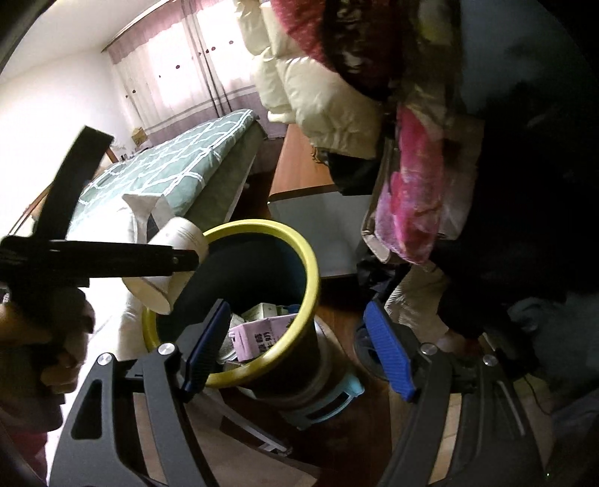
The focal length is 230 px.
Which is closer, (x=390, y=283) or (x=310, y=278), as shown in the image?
(x=310, y=278)

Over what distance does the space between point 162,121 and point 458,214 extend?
142.39 inches

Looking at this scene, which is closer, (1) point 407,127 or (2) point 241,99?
(1) point 407,127

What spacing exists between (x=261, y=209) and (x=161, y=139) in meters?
2.367

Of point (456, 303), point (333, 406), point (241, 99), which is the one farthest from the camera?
point (241, 99)

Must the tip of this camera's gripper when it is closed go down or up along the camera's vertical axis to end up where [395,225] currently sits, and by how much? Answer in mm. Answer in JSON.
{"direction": "up", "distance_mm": 55}

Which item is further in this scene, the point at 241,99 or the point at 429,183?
the point at 241,99

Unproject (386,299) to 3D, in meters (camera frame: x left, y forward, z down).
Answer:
(-0.247, 0.589, 0.152)

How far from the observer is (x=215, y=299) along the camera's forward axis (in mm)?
370

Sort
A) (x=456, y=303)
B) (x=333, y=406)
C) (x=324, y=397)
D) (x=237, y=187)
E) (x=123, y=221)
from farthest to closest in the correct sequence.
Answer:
(x=237, y=187) > (x=333, y=406) > (x=324, y=397) > (x=123, y=221) > (x=456, y=303)

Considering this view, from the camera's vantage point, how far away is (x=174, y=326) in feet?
0.934

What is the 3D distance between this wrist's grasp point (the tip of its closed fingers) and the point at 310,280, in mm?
105

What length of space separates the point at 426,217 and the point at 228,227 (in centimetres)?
27.0

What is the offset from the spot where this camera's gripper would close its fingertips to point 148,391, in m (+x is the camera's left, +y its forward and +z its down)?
(0.046, -0.081, 0.008)

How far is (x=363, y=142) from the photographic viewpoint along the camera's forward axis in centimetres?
23.2

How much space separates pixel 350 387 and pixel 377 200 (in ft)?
1.747

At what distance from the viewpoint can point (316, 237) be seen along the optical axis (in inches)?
28.10

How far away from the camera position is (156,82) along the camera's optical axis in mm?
2147

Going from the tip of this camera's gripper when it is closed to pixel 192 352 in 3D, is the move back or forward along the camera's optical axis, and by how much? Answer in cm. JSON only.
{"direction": "back", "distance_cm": 5.7}

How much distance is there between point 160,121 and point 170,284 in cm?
352.5

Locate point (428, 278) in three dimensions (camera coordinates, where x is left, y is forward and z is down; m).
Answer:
(-0.192, 0.296, 0.050)

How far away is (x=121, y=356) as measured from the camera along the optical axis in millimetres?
155

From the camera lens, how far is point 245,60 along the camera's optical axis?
82.11 inches

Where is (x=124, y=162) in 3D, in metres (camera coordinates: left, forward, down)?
(2.170, 2.160, -1.040)

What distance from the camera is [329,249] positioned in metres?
0.747

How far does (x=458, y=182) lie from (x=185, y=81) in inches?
131.98

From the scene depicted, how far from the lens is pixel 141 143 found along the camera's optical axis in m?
2.721
